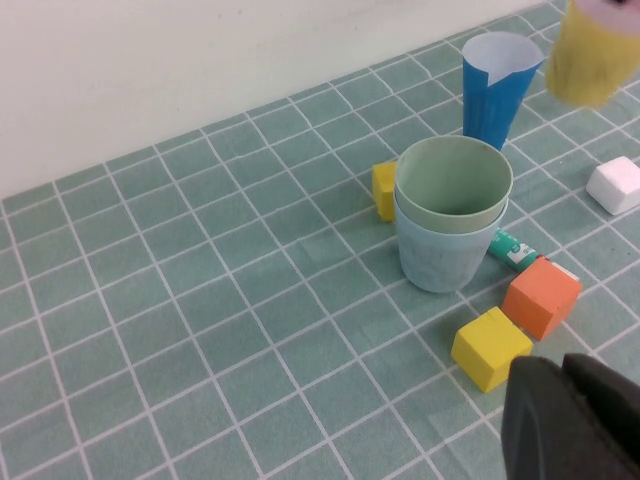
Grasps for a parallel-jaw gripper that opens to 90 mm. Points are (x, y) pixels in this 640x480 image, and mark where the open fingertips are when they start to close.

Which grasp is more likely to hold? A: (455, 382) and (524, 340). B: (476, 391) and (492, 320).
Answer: A

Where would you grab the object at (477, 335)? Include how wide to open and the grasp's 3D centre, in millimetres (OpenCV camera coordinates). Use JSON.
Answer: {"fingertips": [[456, 397], [544, 349]], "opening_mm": 74, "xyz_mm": [121, 85, 416]}

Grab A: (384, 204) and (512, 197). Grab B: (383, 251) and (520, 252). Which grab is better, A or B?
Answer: A

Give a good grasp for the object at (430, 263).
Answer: [[384, 193], [516, 211]]

